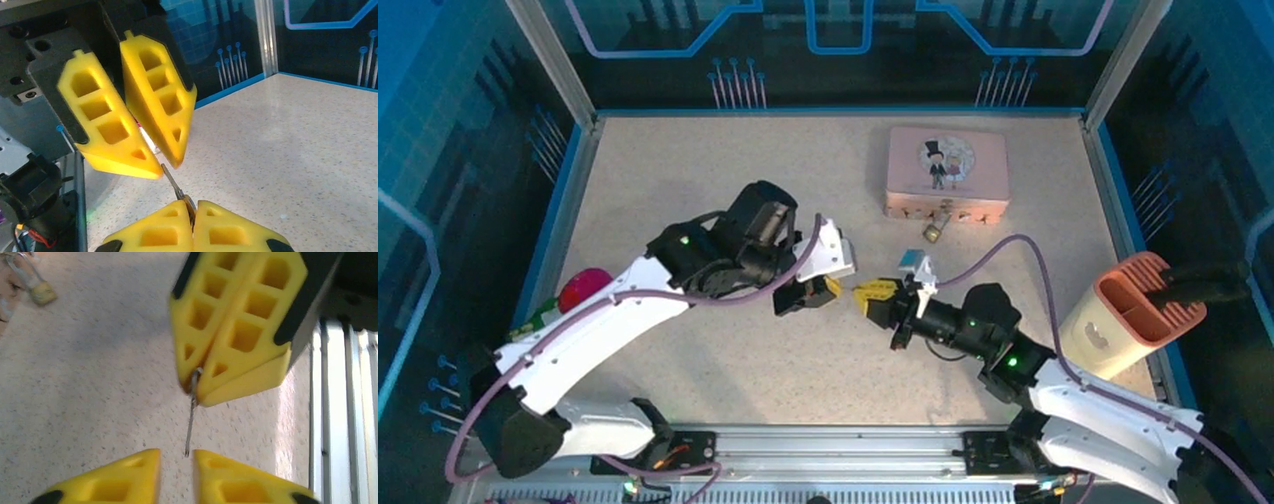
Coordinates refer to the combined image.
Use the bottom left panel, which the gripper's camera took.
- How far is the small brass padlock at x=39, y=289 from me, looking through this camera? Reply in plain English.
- The camera sees the small brass padlock at x=39, y=289 at a depth of 37.3 cm.
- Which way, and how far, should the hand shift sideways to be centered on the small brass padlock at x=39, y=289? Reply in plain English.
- The TCP must translate sideways to align with the small brass padlock at x=39, y=289, by 19.2 cm to the left.
